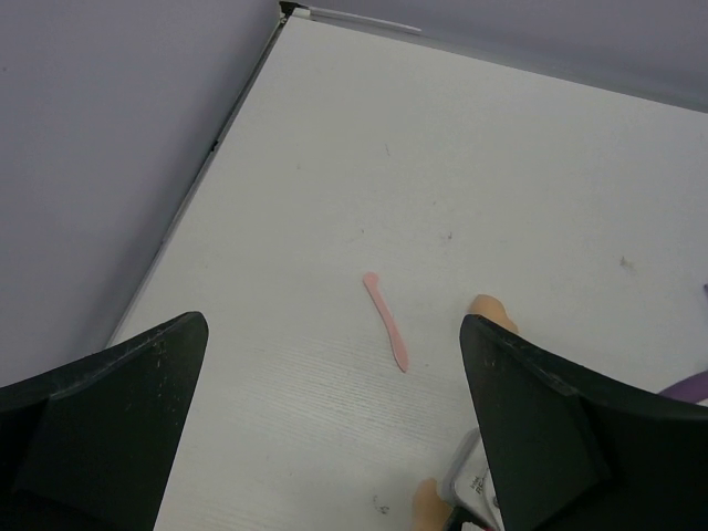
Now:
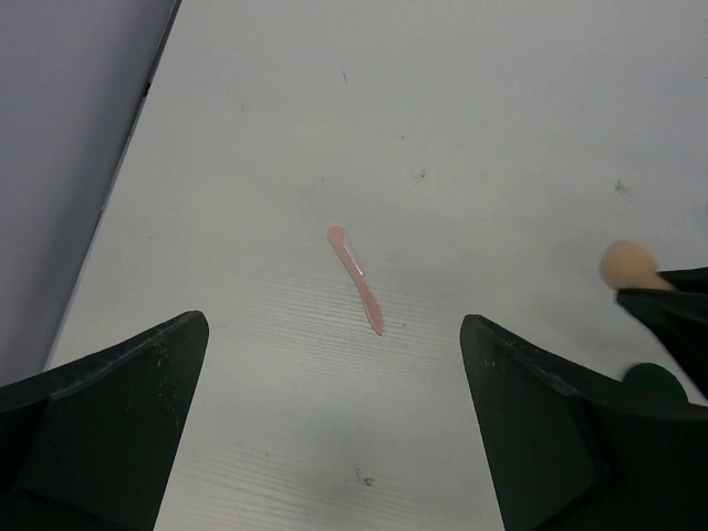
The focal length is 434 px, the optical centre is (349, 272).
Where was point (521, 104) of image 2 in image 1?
[538, 185]
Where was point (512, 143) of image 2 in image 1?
[529, 216]
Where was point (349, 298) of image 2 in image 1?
[378, 336]
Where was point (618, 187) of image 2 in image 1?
[623, 262]
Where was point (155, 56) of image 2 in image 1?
[226, 119]
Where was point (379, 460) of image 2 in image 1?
[396, 490]
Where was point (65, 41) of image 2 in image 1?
[162, 101]
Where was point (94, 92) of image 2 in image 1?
[174, 142]
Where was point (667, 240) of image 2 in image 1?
[667, 312]
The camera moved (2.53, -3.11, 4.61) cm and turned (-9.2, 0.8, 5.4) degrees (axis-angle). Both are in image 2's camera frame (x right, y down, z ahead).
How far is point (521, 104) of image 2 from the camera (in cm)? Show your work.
Match in image 1: (538, 185)
Lens distortion: small
With the camera's turn undone = (538, 185) rotated by (9.2, -0.8, -5.4) degrees = (527, 92)
Disparity in y = 92 − 104 = -12 px
Pixels from centre = 92 − 272 = -180 px
Depth = (focal length × move down − pixels from centre × move ahead) / disparity = (434 × (-3.11) − (-180) × 4.61) / (-12) = (-1349.74 − (-829.8)) / (-12) = -519.94 / (-12) = 43.3 cm
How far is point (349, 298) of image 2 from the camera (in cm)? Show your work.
Match in image 1: (378, 336)
Lens distortion: small
With the camera's turn undone = (378, 336) rotated by (9.2, -0.8, -5.4) degrees = (374, 263)
Disparity in y = 263 − 298 = -35 px
Pixels from centre = 263 − 272 = -9 px
Depth = (focal length × move down − pixels from centre × move ahead) / disparity = (434 × (-3.11) − (-9) × 4.61) / (-35) = (-1349.74 − (-41.49)) / (-35) = -1308.25 / (-35) = 37.4 cm
